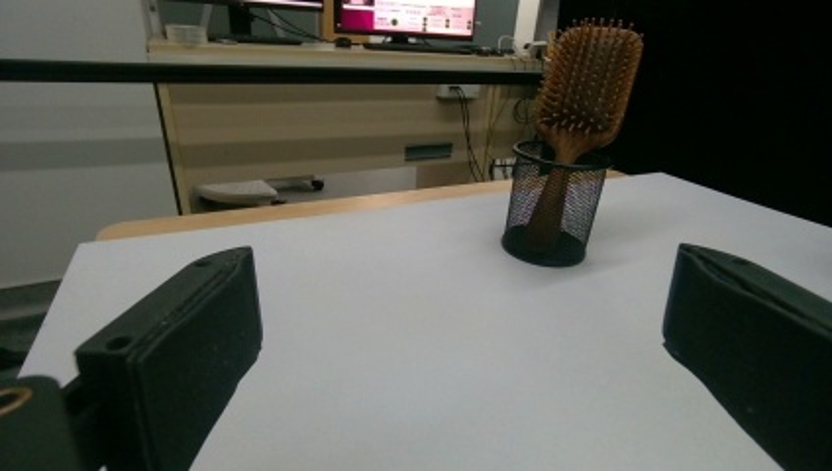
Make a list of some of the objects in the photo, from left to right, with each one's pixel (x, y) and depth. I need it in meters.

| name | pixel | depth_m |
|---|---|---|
| wooden desk | [214, 132] | 1.324 |
| wooden desk | [405, 336] | 0.294 |
| black mesh pen holder | [554, 205] | 0.374 |
| brown wooden hairbrush | [583, 95] | 0.395 |

